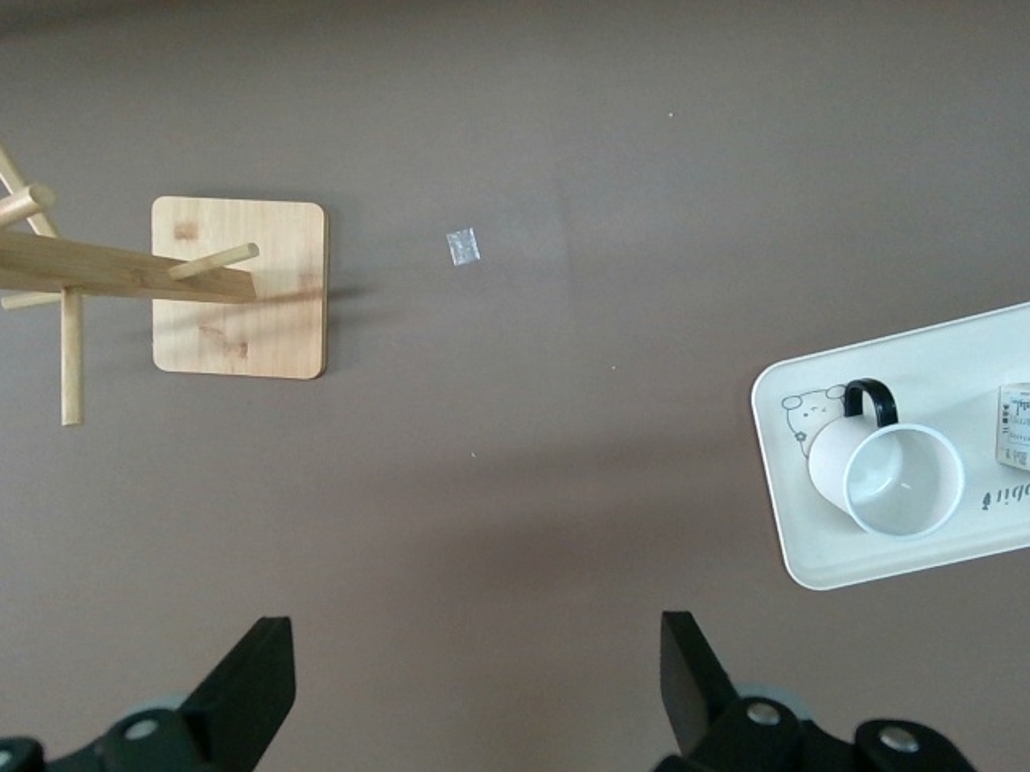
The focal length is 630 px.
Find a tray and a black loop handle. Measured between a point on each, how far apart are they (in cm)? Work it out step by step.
Tray: at (945, 370), depth ≈ 56.0 cm
Black loop handle: at (877, 393), depth ≈ 51.4 cm
Offset across the image ≈ 9.1 cm
Depth offset = 56.0 - 51.4 = 4.6 cm
Total distance = √(offset across the image² + depth offset²) = √(9.1² + 4.6²) = 10.2 cm
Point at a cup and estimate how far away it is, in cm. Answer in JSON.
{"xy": [895, 475], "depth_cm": 57.1}
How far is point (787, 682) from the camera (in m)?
0.59
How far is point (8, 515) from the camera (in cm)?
60.8
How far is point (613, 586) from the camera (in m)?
0.59
